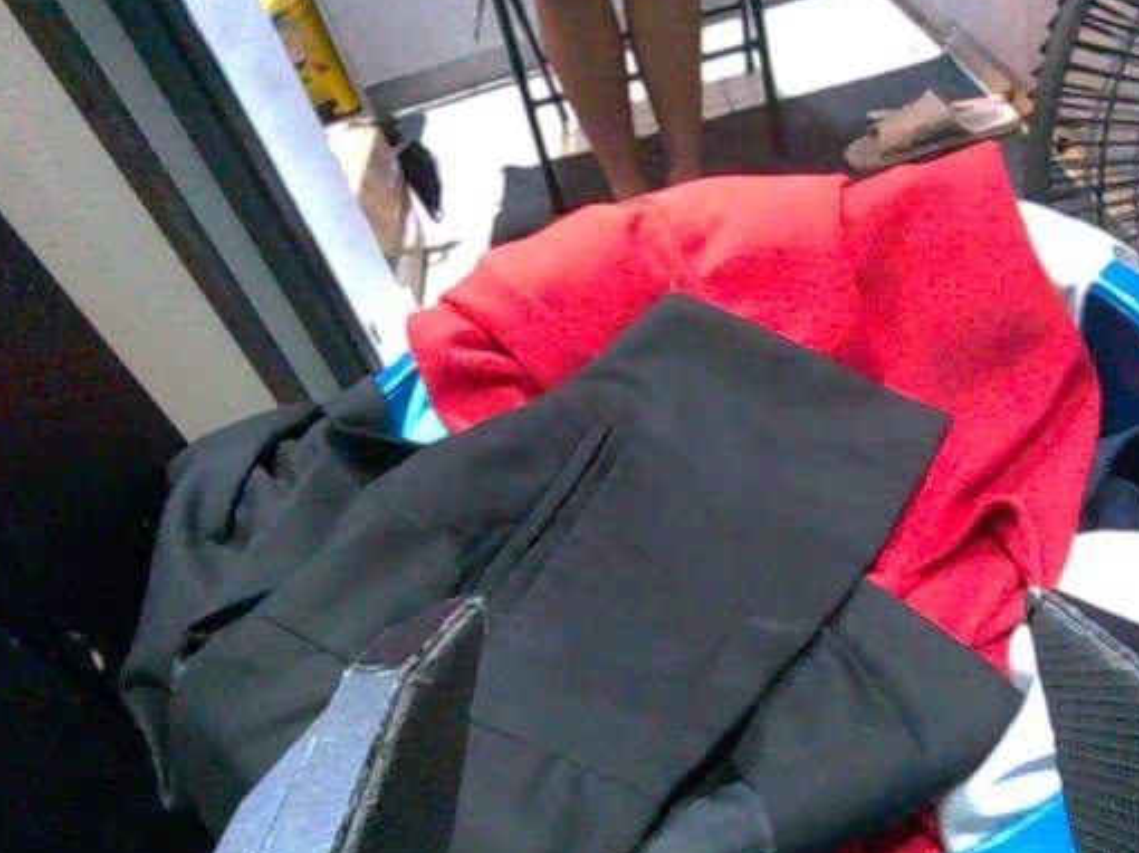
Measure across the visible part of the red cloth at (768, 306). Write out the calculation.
Actual size ≈ 20.7 cm
Edge pixels: (565, 218), (1093, 448)
Size in pixels = sqrt((1093 - 565)^2 + (448 - 218)^2) = 576 px
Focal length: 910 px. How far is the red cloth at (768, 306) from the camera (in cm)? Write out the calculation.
Distance = focal length * actual size / size in pixels = 910 * 20.7 / 576 = 32.7 cm
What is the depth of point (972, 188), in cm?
31.1
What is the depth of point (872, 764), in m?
0.21
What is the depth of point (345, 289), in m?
1.07
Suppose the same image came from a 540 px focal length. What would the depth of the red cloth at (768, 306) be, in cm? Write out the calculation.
Distance = focal length * actual size / size in pixels = 540 * 20.7 / 576 = 19.4 cm
